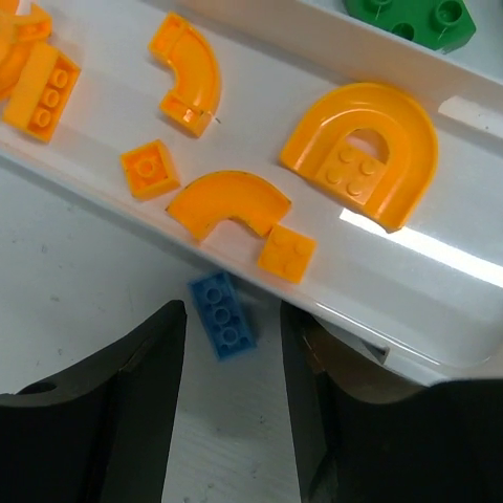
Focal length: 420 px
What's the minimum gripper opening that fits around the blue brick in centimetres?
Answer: 1.6 cm.
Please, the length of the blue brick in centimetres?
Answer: 3.1 cm.
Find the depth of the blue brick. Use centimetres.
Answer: 15.2 cm.
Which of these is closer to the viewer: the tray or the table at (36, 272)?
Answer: The tray.
